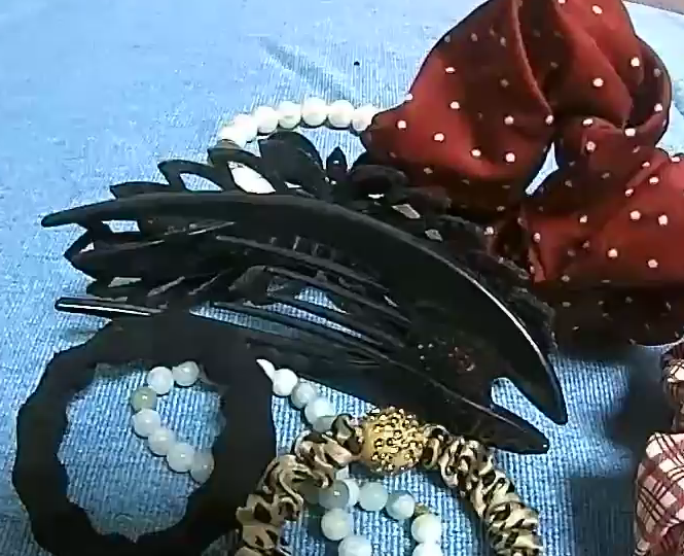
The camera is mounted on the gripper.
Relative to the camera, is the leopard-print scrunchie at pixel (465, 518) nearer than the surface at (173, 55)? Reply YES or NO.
YES
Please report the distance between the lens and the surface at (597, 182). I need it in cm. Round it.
11 cm
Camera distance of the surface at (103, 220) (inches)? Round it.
5 in
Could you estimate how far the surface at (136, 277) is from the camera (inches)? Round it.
5 in
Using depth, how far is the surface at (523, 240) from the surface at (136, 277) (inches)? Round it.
3 in
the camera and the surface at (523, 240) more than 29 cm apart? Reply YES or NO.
NO
